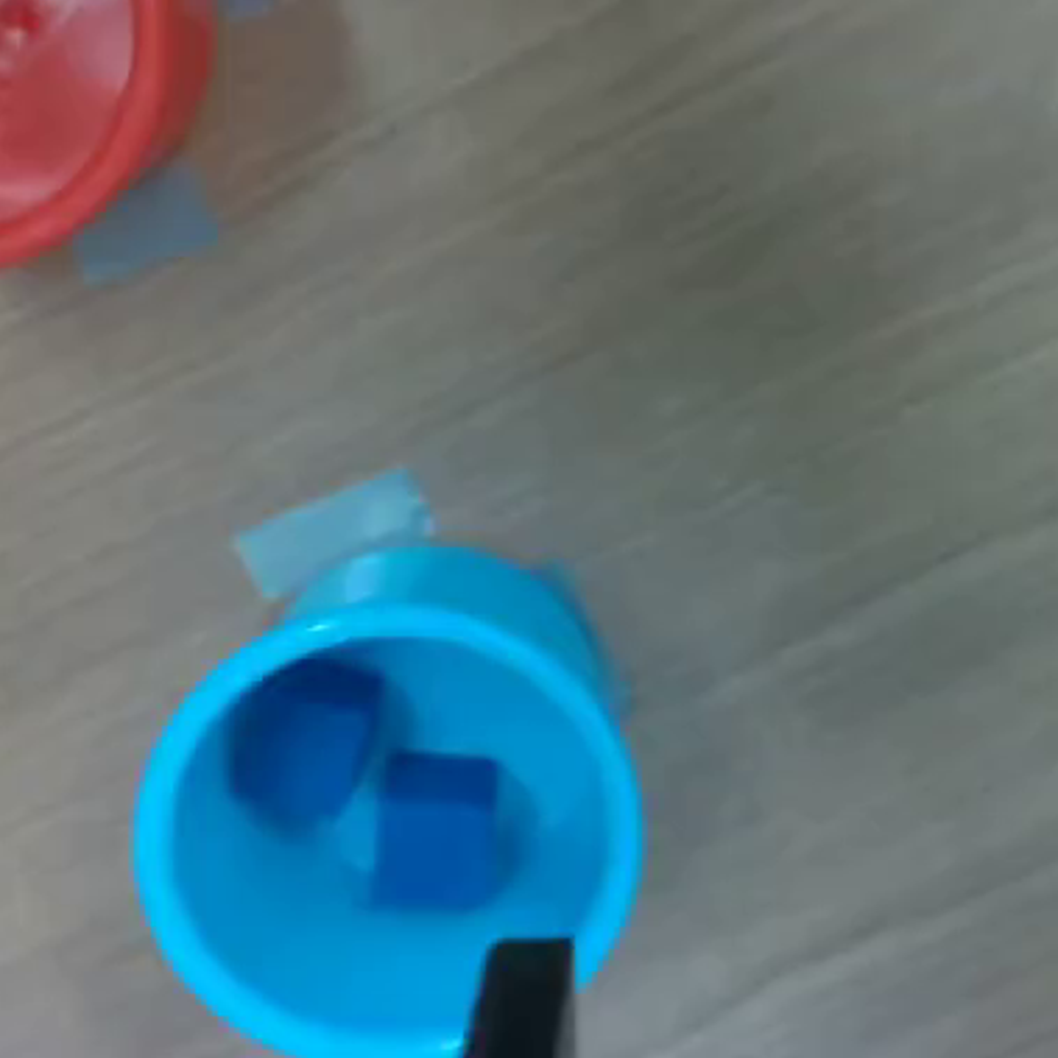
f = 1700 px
> Turn the image a quarter turn counterclockwise. Which of the red cup or the blue cube located at column 439, row 863 would then be further right?
the blue cube
> To make the blue cube located at column 439, row 863's bounding box enclose the red cup as well, do you extend it on the left or right side?
left
> Suppose a tracker confused the two and placed the blue cube located at column 439, row 863 at the red cup's location. In the image, is its error toward the left or right?
left
> Starting a slow downward pan at the top of the picture, which would a viewer see before the other: the red cup or the blue cube located at column 439, row 863?
the red cup
